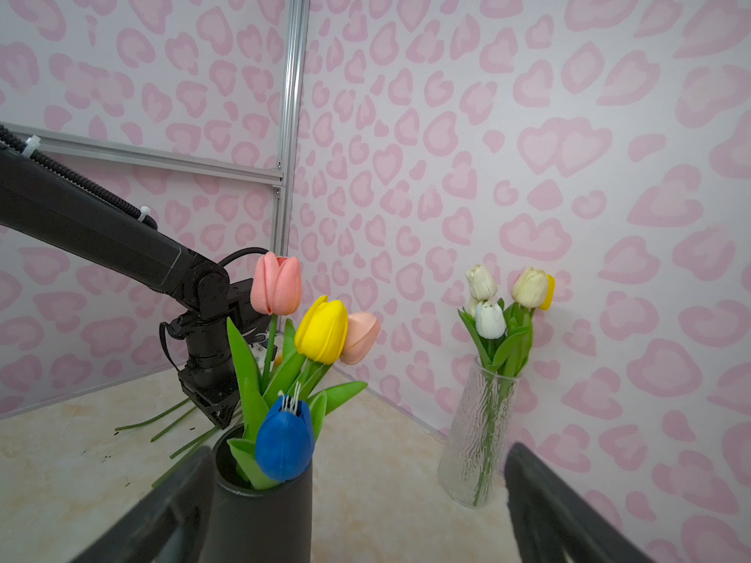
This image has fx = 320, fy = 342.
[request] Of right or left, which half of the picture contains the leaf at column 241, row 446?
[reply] left
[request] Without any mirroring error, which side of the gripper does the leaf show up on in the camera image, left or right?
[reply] left
